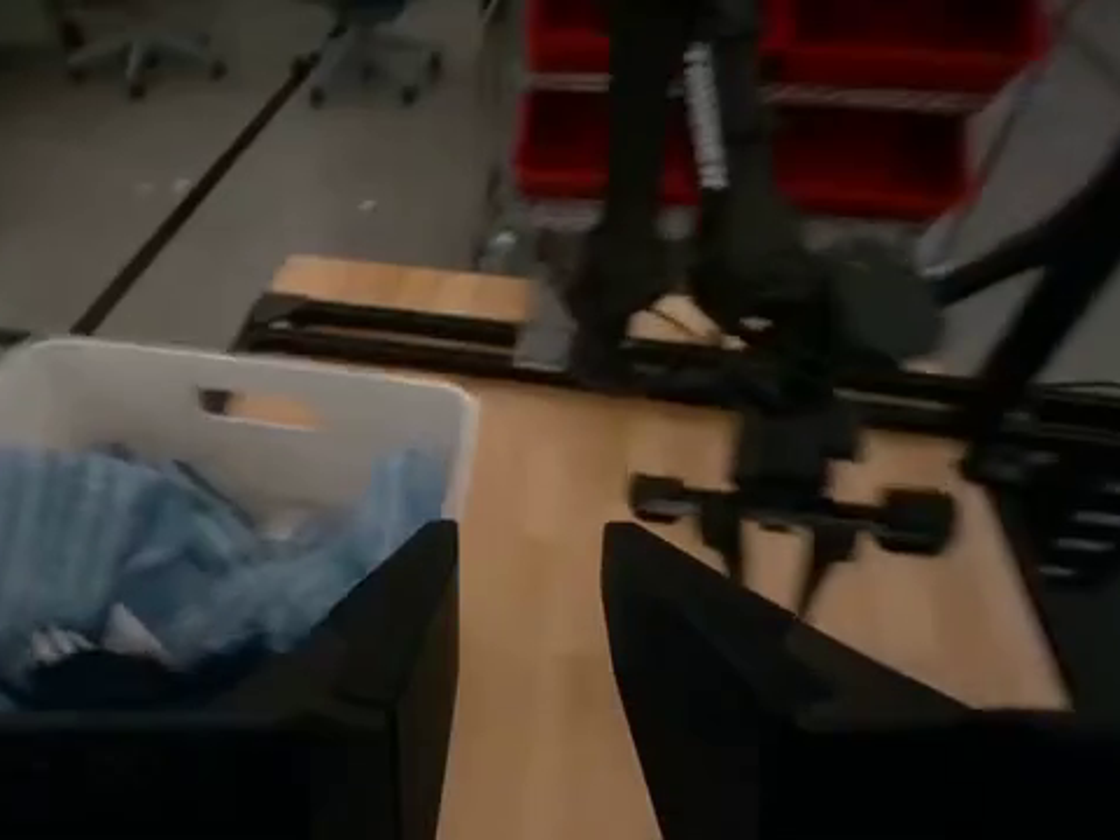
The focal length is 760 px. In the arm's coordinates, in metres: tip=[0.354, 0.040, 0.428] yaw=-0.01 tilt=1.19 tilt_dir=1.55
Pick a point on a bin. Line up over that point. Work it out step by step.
Bin: pixel (393, 421)
Going straight down, the gripper lands: below the image
Gap right in the image ≈ -0.050 m
Gap up in the image ≈ 0.267 m
Image right, in the arm's axes = (cos(yaw), sin(yaw)) = (cos(-0.01), sin(-0.01)) = (1.000, -0.010)
Image up, in the arm's axes = (-sin(yaw), cos(yaw)) = (0.010, 1.000)
Move = gap right · image right + gap up · image up = -0.050 · (1.000, -0.010) + 0.267 · (0.010, 1.000) = (-0.047, 0.268) m
New position = tip + move = (0.354, 0.040) + (-0.047, 0.268) = (0.307, 0.308) m
Distance to move = √((-0.047)² + 0.268²) = 0.272 m
Lined up before moving (within 0.02 m)? 0.272 ≥ 0.02, so no
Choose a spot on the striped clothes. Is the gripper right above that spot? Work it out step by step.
Striped clothes: pixel (89, 549)
Going straight down, the gripper lands: below the image
Gap right in the image ≈ -0.206 m
Gap up in the image ≈ 0.186 m
Image right, in the arm's axes = (cos(yaw), sin(yaw)) = (cos(-0.01), sin(-0.01)) = (1.000, -0.010)
Image up, in the arm's axes = (-sin(yaw), cos(yaw)) = (0.010, 1.000)
Move = gap right · image right + gap up · image up = -0.206 · (1.000, -0.010) + 0.186 · (0.010, 1.000) = (-0.204, 0.188) m
New position = tip + move = (0.354, 0.040) + (-0.204, 0.188) = (0.150, 0.228) m
Distance to move = √((-0.204)² + 0.188²) = 0.277 m
Lined up (within 0.02 m)? 0.277 ≥ 0.02, so no
